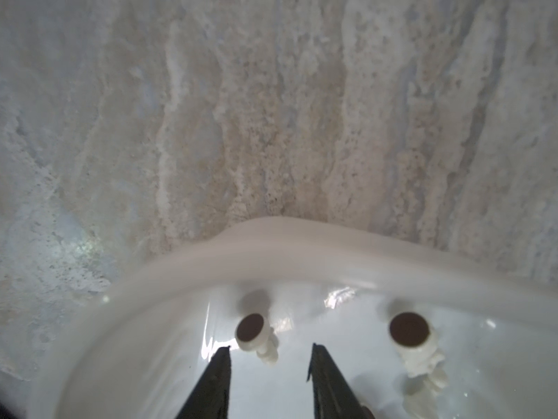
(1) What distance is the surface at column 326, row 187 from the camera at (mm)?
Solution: 97
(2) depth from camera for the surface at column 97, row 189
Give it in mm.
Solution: 97
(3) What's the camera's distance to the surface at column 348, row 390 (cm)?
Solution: 6.6
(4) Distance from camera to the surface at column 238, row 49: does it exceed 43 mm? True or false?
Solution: true
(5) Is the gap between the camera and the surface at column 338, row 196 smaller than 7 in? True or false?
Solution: true
